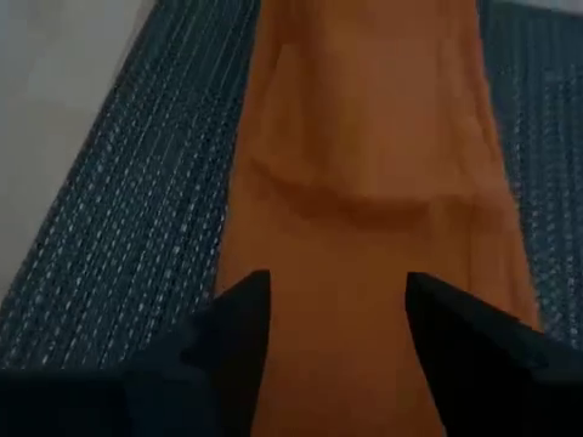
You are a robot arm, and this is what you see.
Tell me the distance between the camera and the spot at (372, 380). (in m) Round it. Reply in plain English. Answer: That's 0.15 m.
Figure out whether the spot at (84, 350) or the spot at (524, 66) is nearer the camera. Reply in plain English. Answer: Going with the spot at (84, 350).
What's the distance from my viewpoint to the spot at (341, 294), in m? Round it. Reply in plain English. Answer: 0.16 m, roughly.
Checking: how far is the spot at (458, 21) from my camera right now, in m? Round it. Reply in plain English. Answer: 0.22 m.
